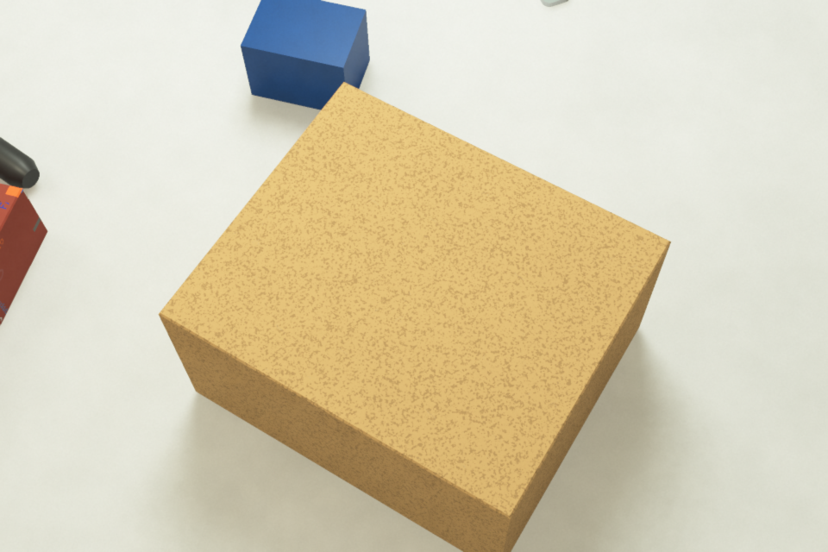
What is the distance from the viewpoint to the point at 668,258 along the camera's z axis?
23.29 inches

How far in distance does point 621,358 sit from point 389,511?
140mm

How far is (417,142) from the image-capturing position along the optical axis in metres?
0.522

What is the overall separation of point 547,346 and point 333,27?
0.241 meters

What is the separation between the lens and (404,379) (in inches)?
18.31

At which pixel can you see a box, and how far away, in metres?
(416,317), 0.479 metres

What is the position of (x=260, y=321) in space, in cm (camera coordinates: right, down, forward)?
(-6.6, 1.9, 47.9)

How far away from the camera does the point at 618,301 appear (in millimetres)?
481

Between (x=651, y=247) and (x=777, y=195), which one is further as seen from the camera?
(x=777, y=195)

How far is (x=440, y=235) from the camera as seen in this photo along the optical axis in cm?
49.8

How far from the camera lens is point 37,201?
0.615m

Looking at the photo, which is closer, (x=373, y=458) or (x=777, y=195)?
(x=373, y=458)

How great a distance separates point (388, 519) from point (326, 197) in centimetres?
15.4

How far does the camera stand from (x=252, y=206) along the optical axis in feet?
1.662

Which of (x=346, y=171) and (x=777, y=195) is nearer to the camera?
(x=346, y=171)

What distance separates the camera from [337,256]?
1.619ft

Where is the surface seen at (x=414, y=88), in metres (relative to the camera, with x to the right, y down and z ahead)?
(0.000, -0.109, 0.648)

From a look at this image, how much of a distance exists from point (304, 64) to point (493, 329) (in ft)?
0.697
